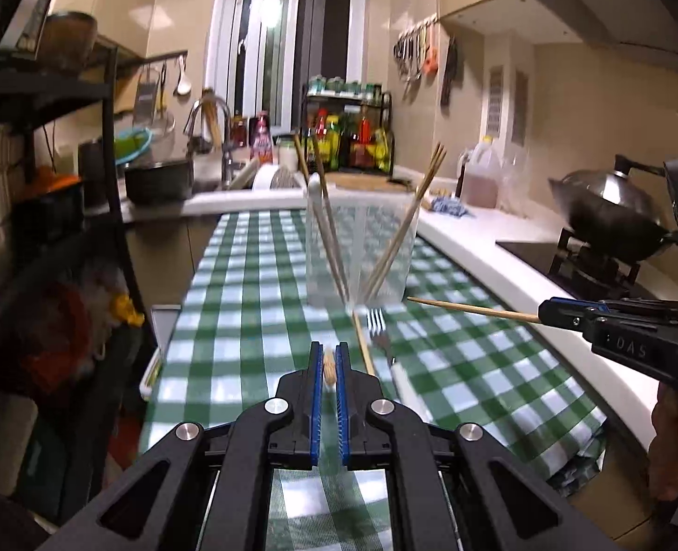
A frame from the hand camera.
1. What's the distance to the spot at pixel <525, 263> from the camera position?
453mm
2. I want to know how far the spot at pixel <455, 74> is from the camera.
787mm
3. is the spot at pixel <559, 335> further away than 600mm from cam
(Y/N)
N
